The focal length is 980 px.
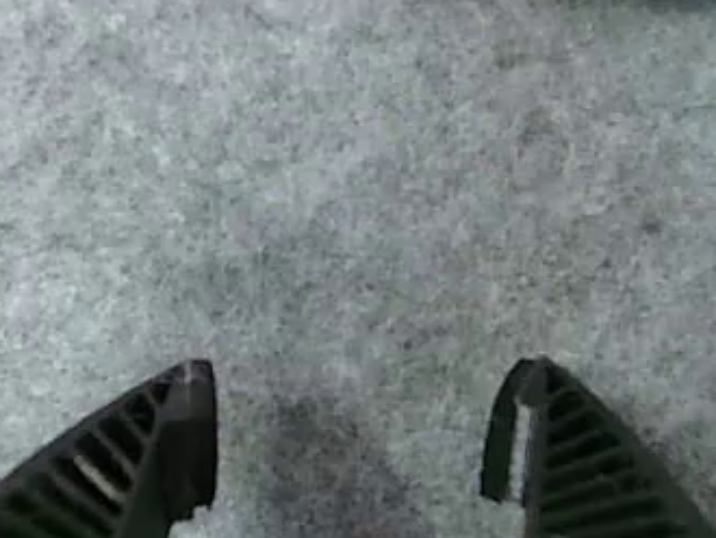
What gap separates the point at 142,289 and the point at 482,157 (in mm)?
50

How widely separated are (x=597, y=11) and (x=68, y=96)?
75mm

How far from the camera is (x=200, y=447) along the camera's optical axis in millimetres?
116

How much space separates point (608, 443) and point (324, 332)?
40 millimetres

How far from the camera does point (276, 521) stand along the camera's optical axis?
13.3cm

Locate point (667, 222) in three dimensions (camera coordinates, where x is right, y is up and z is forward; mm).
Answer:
(42, 6, 139)

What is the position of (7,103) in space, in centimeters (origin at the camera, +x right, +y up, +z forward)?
(-4.9, 2.3, 13.5)

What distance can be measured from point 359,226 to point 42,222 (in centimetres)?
4.4

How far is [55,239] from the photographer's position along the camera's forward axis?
5.27 inches

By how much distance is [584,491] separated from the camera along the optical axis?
0.349 feet

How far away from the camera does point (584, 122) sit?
0.140 meters

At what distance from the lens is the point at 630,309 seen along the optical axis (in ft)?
0.453

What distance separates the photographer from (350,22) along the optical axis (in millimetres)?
138

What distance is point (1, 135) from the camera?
0.441 feet

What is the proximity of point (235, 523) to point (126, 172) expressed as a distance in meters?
0.050

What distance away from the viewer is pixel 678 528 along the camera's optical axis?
0.330 feet

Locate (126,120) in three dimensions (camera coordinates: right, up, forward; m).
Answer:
(-0.032, 0.021, 0.136)

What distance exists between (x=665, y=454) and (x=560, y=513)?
0.128 ft
